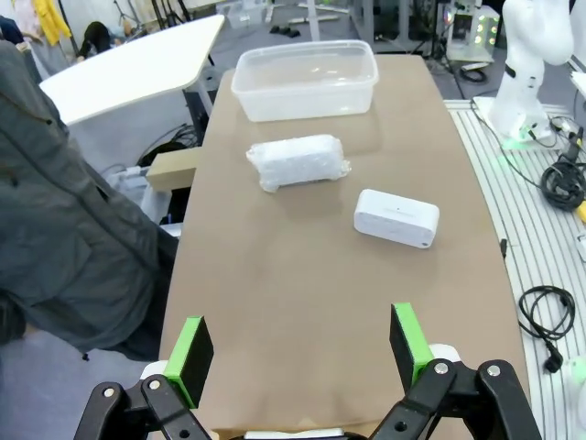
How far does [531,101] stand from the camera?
711 mm

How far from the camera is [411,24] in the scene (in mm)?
2619

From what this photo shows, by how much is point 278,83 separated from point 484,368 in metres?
0.89

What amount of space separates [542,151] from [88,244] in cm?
116.2

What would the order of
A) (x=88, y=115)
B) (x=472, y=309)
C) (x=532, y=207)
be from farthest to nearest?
(x=88, y=115), (x=532, y=207), (x=472, y=309)

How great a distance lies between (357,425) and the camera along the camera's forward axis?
40.9 centimetres

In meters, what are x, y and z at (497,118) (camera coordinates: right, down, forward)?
(0.590, -0.311, 0.818)

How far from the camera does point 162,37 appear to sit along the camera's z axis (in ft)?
4.02

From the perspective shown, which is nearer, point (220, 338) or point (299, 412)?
point (299, 412)

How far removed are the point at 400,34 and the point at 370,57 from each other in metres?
2.20

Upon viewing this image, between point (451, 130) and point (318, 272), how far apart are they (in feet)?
1.50

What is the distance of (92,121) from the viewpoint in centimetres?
260.8

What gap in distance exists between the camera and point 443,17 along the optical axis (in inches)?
85.28

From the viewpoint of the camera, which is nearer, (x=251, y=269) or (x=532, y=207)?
(x=251, y=269)

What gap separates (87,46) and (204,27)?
290.4 centimetres

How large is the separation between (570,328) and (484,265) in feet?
0.99

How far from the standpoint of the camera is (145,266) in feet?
2.13

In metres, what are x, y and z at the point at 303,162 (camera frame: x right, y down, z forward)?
(0.013, -0.114, 0.600)

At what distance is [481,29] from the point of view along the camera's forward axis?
6.897ft

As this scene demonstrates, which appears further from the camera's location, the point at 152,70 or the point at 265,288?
the point at 152,70

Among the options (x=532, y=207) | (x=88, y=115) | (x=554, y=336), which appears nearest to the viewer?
(x=554, y=336)

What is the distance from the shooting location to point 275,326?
0.51 metres

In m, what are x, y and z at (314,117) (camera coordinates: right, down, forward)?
(0.043, -0.251, 0.753)
